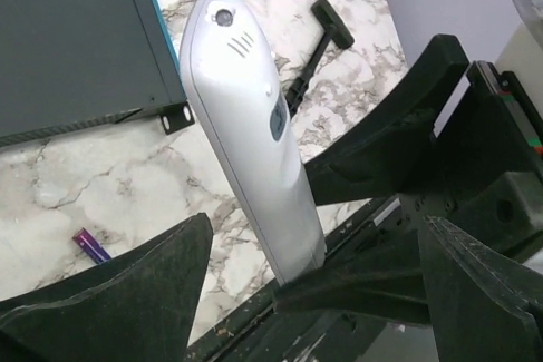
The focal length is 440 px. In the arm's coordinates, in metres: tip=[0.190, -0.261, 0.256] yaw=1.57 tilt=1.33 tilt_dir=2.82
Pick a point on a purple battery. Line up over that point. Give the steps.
Purple battery: at (86, 242)
Where the gripper would land: (52, 267)
Gap right in the image ≈ 0.016 m
Gap up in the image ≈ 0.018 m
Image right, in the arm's axes = (cos(yaw), sin(yaw)) = (cos(1.57), sin(1.57)) = (0.001, 1.000)
Image up, in the arm's axes = (-sin(yaw), cos(yaw)) = (-1.000, 0.001)
Move = gap right × image right + gap up × image up = 0.016 × (0.001, 1.000) + 0.018 × (-1.000, 0.001) = (-0.018, 0.016) m
Target = tip + move = (0.190, -0.261) + (-0.018, 0.016) = (0.172, -0.245) m
Length of the move = √((-0.018)² + 0.016²) = 0.024 m
Already lined up (within 0.02 m)? 0.024 ≥ 0.02, so no
